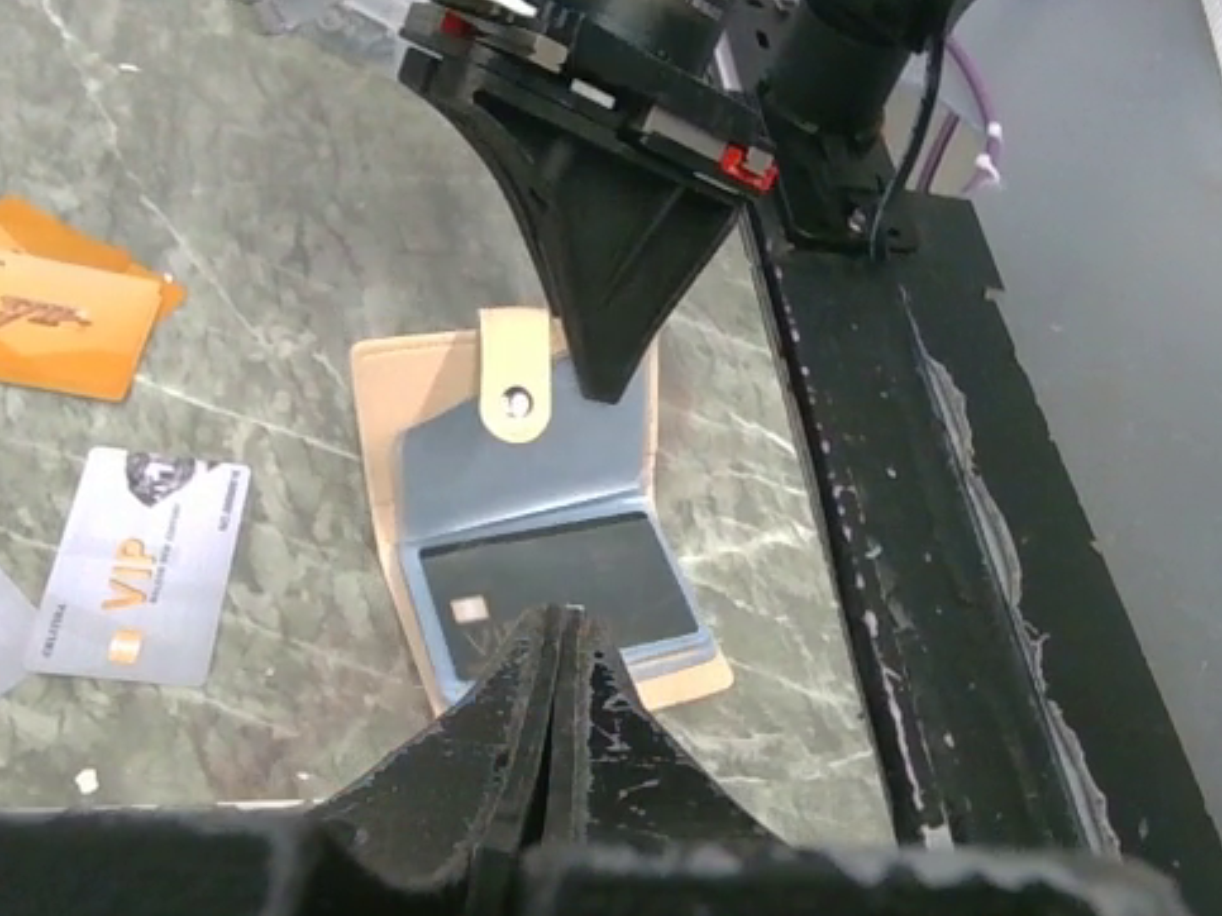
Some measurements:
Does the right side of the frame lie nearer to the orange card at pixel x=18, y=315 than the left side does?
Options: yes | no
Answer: no
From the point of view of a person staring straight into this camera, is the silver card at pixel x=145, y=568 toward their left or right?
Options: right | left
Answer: right
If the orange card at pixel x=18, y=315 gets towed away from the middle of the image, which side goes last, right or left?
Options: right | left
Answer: right
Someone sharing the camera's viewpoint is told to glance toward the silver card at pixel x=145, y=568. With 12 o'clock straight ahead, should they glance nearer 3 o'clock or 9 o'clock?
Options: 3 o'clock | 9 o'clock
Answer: 9 o'clock
